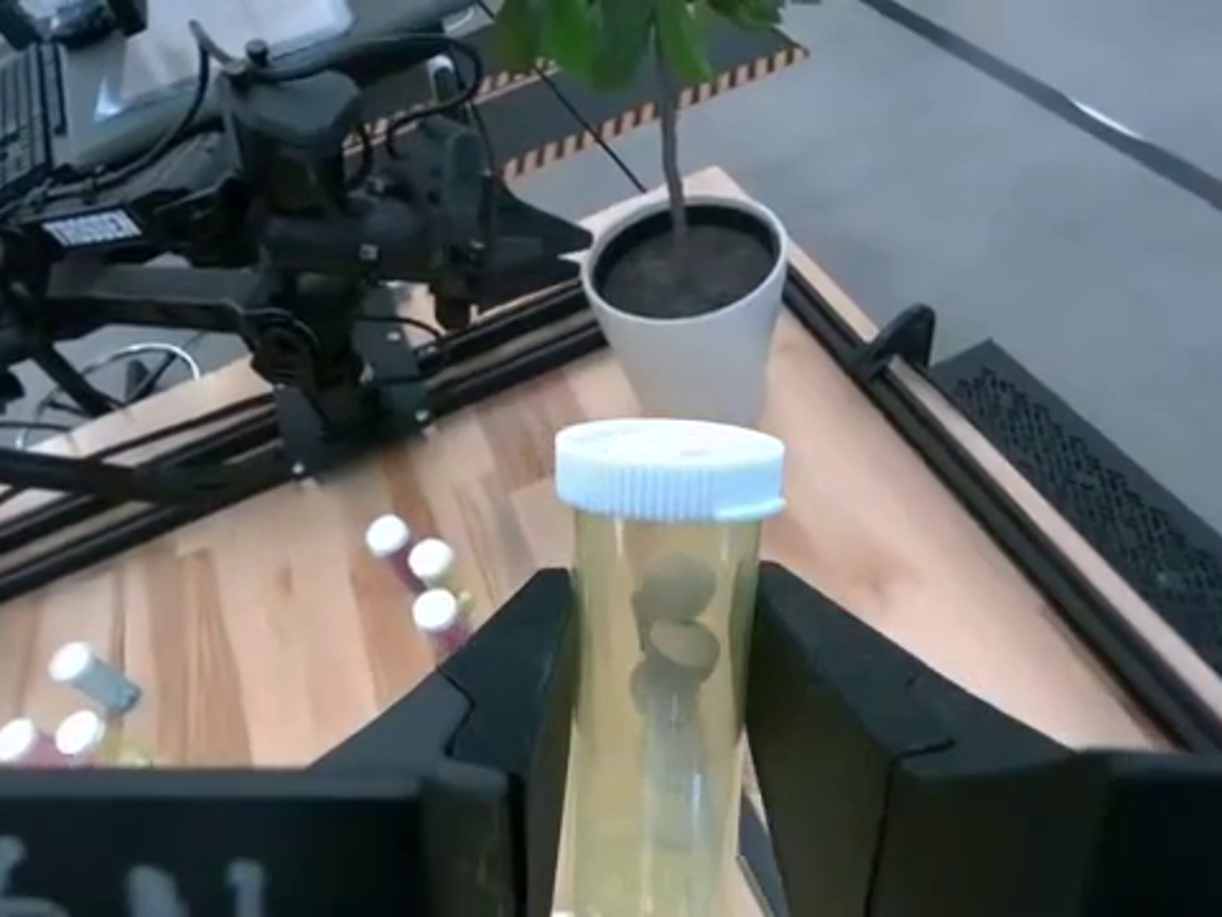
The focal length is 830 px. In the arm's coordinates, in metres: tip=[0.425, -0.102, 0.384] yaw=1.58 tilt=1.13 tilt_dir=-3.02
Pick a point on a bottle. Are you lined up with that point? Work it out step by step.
Bottle: pixel (665, 676)
Spot straight below the gripper: (643, 602)
Error right in the image ≈ 0.002 m
Error up in the image ≈ -0.014 m
Image right, in the arm's axes = (cos(yaw), sin(yaw)) = (cos(1.58), sin(1.58)) = (-0.009, 1.000)
Image up, in the arm's axes = (-sin(yaw), cos(yaw)) = (-1.000, -0.009)
Move = error right · image right + error up · image up = 0.002 · (-0.009, 1.000) + (-0.014) · (-1.000, -0.009) = (0.014, 0.002) m
Goal = tip + move = (0.425, -0.102) + (0.014, 0.002) = (0.439, -0.100) m
Distance to move = √(0.014² + 0.002²) = 0.014 m
Lined up (within 0.02 m)? 0.014 < 0.02, so yes
